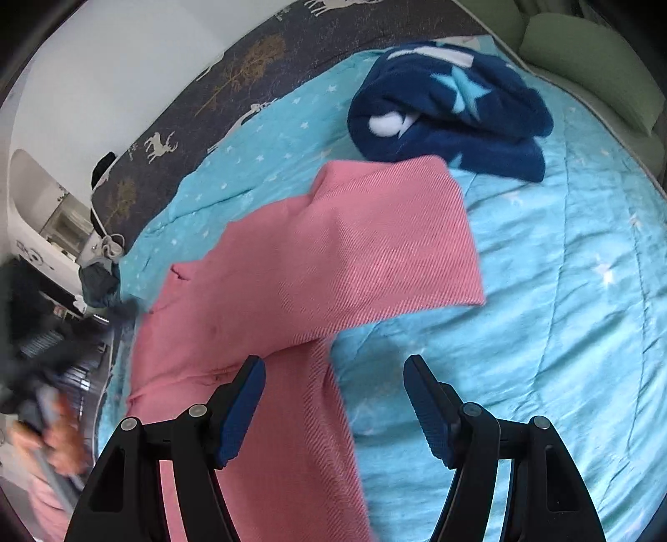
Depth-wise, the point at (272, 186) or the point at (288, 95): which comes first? the point at (272, 186)
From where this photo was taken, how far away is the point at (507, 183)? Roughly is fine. 7 in
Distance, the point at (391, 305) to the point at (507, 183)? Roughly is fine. 7 in
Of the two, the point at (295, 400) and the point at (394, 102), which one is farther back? the point at (394, 102)
